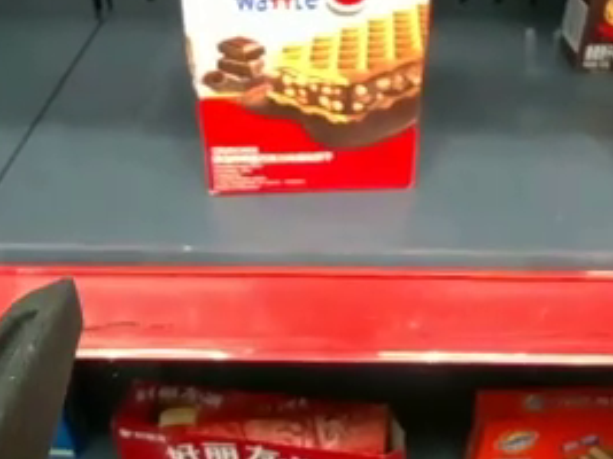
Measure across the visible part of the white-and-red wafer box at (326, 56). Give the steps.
True size: about 9.5 cm
Opposite edges: (189, 56), (425, 56)
Size in pixels = 425 - 189 = 236 px
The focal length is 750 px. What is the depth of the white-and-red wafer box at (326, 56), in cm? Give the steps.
Distance = focal length * true size / size in pixels = 750 * 9.5 / 236 = 30.2 cm
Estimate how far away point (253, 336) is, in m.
0.31
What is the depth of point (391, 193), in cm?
33.4
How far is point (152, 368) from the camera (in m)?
0.70
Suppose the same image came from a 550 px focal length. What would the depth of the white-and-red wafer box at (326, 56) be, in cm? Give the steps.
Distance = focal length * true size / size in pixels = 550 * 9.5 / 236 = 22.1 cm
